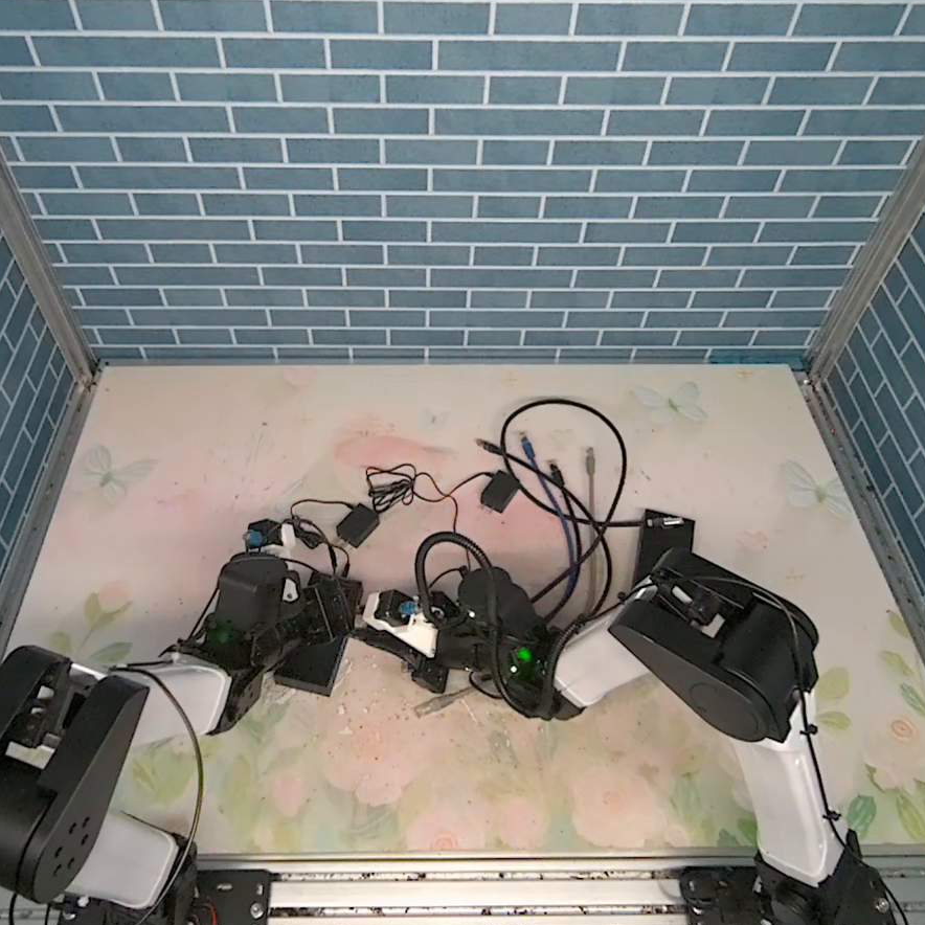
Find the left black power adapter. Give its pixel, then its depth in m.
(361, 523), 1.030 m
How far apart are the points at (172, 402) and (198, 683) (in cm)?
65.7
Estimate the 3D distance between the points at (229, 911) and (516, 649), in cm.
37.6
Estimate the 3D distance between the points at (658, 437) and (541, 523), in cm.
24.8
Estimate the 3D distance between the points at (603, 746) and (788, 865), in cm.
24.1
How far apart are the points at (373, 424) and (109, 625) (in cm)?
45.4
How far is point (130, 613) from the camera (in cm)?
96.5
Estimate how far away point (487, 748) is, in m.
0.859
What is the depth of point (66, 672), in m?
0.514
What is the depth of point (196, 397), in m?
1.211
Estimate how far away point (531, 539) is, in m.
1.032
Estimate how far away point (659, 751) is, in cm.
86.0
